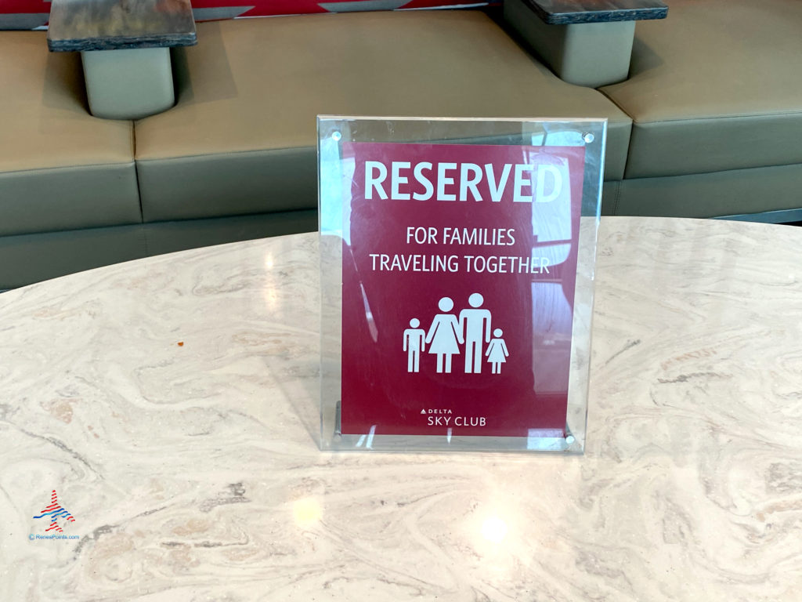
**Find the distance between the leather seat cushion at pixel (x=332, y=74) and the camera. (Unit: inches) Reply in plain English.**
Approximately 79.4 inches.

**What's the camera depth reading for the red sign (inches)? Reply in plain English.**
Roughly 43.0 inches from the viewpoint.

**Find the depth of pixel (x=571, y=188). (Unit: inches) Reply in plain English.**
About 42.3 inches.

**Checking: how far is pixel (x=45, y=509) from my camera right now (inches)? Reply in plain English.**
About 40.7 inches.

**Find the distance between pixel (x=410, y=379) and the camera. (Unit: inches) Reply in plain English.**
That's 43.3 inches.

